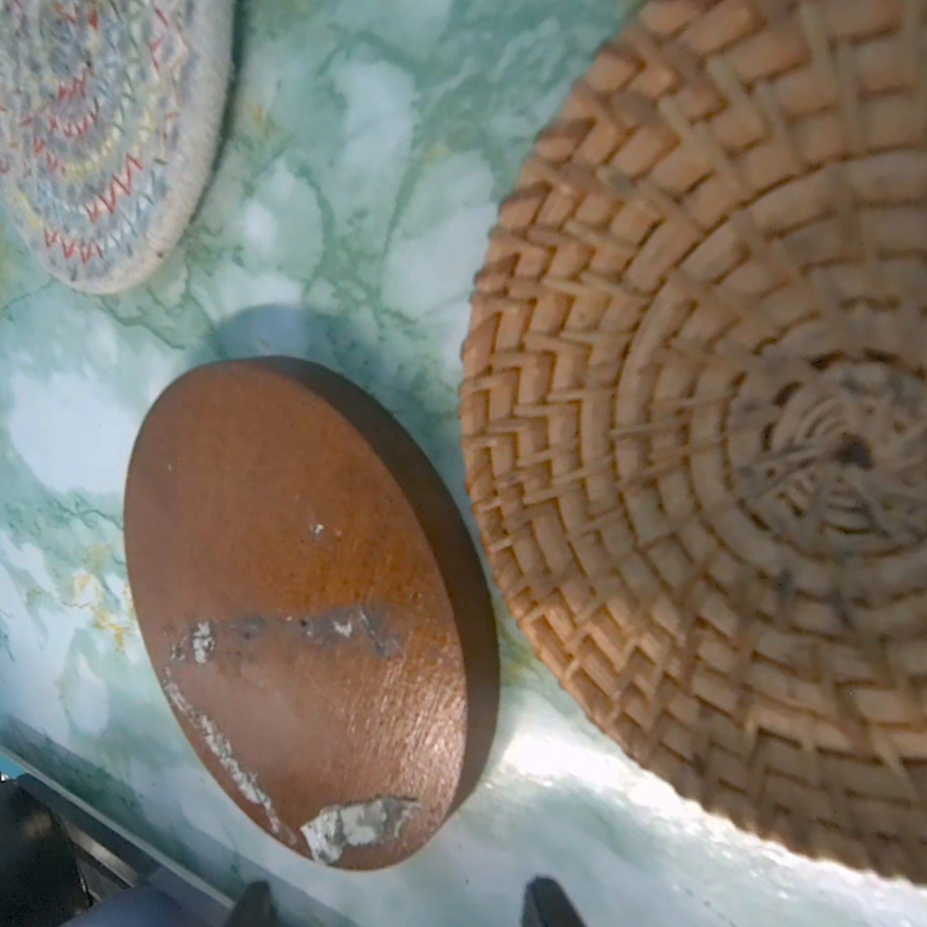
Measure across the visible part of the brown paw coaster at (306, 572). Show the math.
Real span ≈ 10.2 cm
Edge pixels: (214, 364), (412, 853)
Span in the image = √((412 − 214)² + (853 − 364)²) = 528 px
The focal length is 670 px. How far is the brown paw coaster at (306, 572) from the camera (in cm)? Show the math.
Depth = focal length × real span / span in the image = 670 × 10.2 / 528 = 12.9 cm
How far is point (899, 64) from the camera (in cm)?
6.6
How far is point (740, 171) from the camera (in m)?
0.08
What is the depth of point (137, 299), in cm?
16.5
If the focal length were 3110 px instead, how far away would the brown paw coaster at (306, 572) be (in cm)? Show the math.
Depth = focal length × real span / span in the image = 3110 × 10.2 / 528 = 60.1 cm
